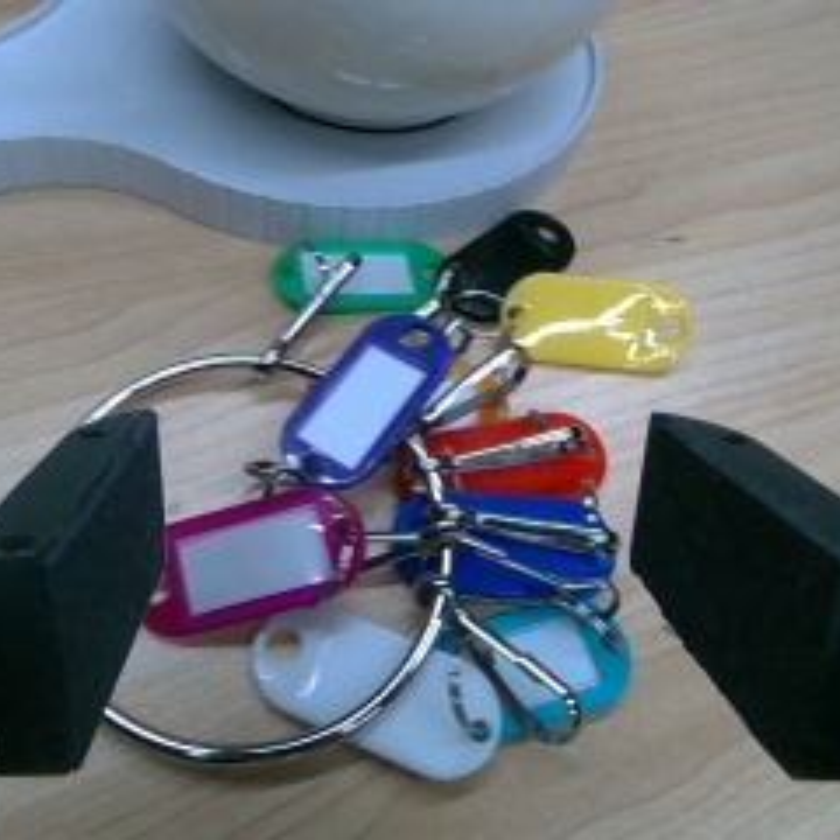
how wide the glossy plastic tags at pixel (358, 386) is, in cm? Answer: 2.0 cm, roughly.
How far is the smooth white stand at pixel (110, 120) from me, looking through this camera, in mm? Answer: Approximately 203 mm.
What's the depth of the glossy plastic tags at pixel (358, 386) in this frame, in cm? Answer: Its depth is about 16.1 cm.
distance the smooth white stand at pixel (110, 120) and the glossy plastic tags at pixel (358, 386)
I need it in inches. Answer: They're about 4.2 in apart.
